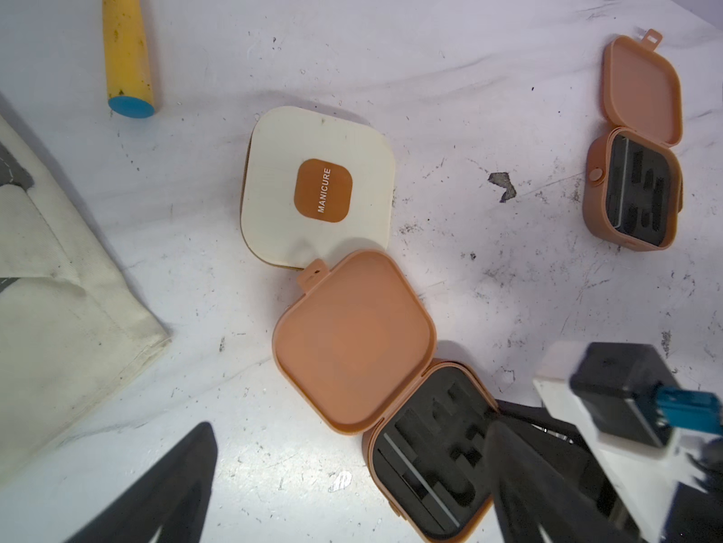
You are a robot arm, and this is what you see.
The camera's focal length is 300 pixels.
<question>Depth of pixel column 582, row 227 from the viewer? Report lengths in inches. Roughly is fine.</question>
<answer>13 inches.</answer>
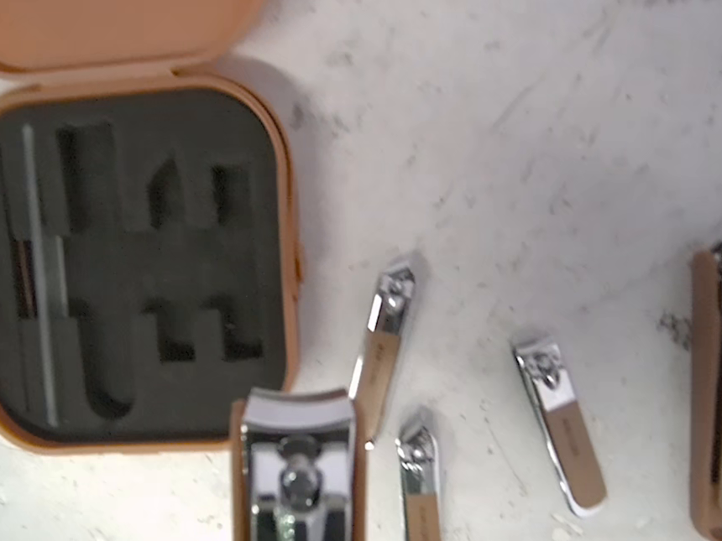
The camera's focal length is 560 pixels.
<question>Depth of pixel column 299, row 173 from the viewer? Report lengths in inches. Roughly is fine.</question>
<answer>7 inches.</answer>
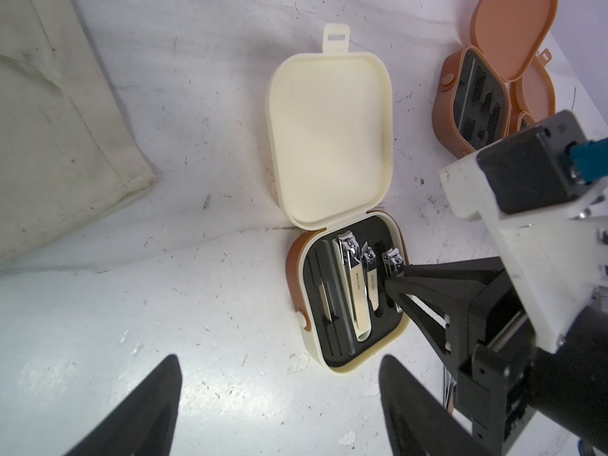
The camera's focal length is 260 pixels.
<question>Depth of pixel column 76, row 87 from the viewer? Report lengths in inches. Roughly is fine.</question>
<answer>5 inches.</answer>
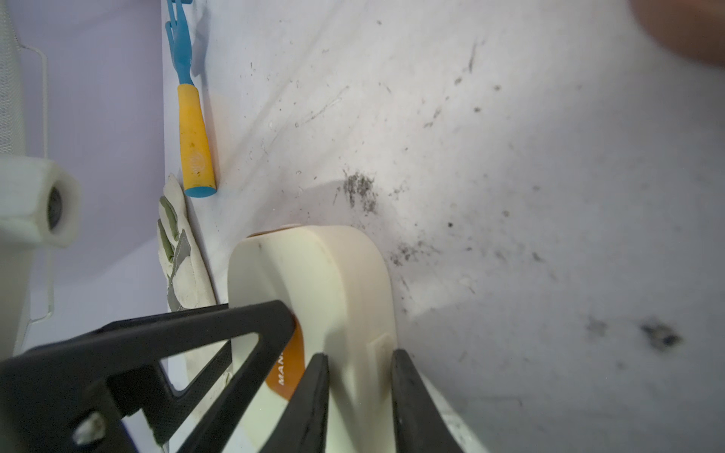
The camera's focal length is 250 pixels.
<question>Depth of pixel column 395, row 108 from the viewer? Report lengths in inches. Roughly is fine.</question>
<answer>4 inches.</answer>
